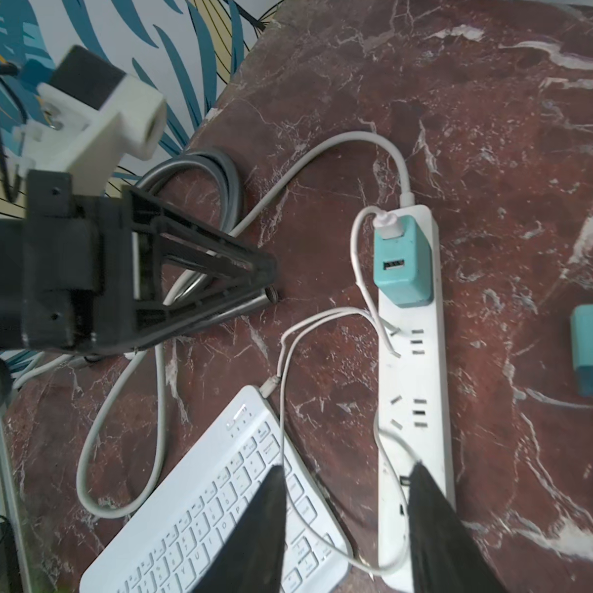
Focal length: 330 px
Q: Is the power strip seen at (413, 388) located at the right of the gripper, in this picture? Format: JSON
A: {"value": true}
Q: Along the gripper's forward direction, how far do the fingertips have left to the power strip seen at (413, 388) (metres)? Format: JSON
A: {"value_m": 0.101}
